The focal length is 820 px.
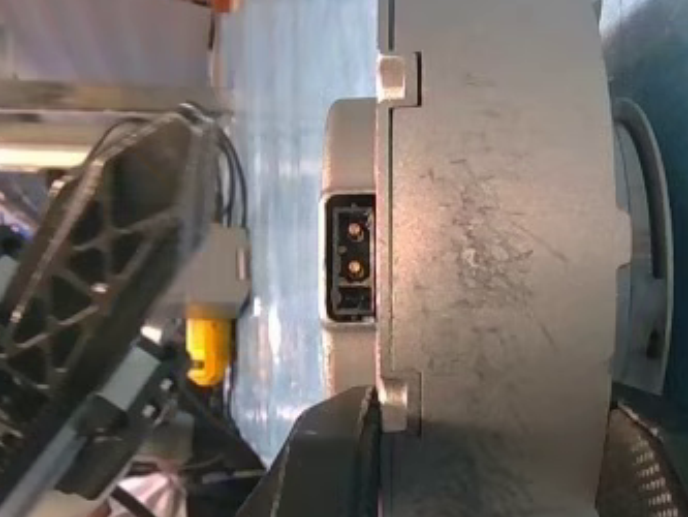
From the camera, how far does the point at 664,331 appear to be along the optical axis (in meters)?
0.105

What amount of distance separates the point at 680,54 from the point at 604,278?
5.5 cm

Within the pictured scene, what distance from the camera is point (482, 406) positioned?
89 mm

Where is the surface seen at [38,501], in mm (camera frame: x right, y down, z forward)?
(-68, 54, 182)

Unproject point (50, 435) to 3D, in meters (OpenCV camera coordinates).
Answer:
(-0.062, 0.037, 0.173)

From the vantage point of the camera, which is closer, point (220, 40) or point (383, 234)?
point (383, 234)

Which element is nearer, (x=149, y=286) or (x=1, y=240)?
(x=149, y=286)

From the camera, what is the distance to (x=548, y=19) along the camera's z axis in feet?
0.325

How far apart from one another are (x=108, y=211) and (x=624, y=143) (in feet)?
0.278

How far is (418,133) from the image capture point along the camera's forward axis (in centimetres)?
9.4

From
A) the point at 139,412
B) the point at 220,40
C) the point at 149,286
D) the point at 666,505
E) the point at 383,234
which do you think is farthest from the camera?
the point at 220,40

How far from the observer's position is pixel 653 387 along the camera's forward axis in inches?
4.10

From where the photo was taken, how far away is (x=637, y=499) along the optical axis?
0.077 metres

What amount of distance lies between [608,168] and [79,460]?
0.462ft

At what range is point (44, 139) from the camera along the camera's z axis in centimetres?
90.1

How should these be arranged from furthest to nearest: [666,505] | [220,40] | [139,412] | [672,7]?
[220,40] → [139,412] → [672,7] → [666,505]

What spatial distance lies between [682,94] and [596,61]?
1.38 inches

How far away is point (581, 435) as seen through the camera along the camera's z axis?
8.8 centimetres

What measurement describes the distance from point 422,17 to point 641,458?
5.8 cm

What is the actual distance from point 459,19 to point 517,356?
0.042 meters

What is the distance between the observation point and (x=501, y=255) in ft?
0.290

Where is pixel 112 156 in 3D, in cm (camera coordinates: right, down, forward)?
(-3.8, -1.7, 14.0)

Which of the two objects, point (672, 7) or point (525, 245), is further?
point (672, 7)
